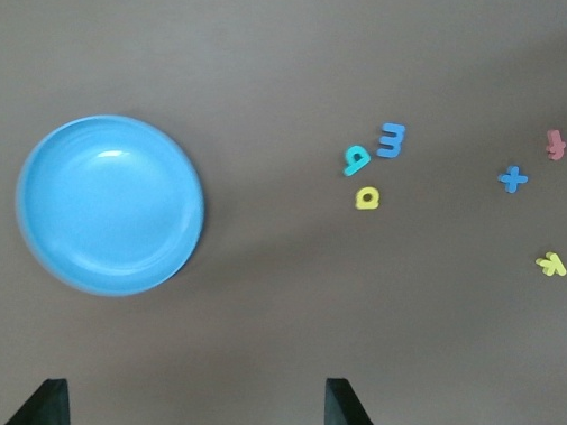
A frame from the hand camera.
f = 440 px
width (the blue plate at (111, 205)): 19.8 centimeters
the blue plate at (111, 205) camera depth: 48.2 centimeters
